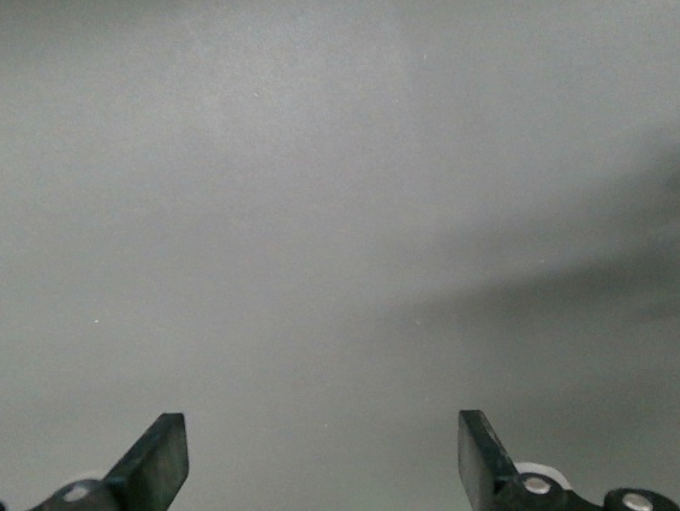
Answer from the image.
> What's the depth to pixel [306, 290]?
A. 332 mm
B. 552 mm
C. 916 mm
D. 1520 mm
B.
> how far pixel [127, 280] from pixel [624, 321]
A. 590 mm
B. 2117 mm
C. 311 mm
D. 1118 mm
A.
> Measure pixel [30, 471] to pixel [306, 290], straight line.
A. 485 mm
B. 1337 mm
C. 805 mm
A.
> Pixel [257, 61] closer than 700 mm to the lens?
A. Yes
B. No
A.
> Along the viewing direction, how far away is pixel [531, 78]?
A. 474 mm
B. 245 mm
A.
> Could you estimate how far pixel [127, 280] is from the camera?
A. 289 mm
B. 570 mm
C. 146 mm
B.
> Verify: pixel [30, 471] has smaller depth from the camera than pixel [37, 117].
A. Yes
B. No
B.
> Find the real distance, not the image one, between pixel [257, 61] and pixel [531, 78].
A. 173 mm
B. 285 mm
B.
